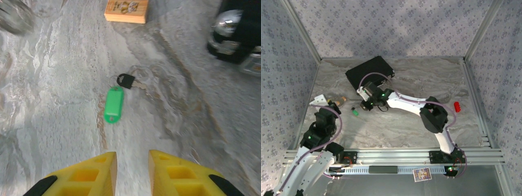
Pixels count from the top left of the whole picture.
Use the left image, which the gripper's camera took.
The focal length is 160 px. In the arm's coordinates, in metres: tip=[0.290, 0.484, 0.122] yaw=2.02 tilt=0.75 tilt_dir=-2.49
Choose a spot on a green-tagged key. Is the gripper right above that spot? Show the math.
Green-tagged key: at (113, 105)
Spot straight below the gripper: (148, 152)
Gap right in the image ≈ -0.041 m
Gap up in the image ≈ 0.058 m
Image right, in the arm's axes = (cos(yaw), sin(yaw)) = (cos(2.02), sin(2.02)) = (-0.434, 0.901)
Image up, in the arm's axes = (-sin(yaw), cos(yaw)) = (-0.901, -0.434)
Move = gap right * image right + gap up * image up = -0.041 * (-0.434, 0.901) + 0.058 * (-0.901, -0.434) = (-0.034, -0.062) m
New position = tip + move = (0.290, 0.484) + (-0.034, -0.062) = (0.256, 0.422) m
Length of the move = sqrt((-0.034)^2 + (-0.062)^2) = 0.071 m
Lined up (within 0.02 m)? 0.071 >= 0.02, so no
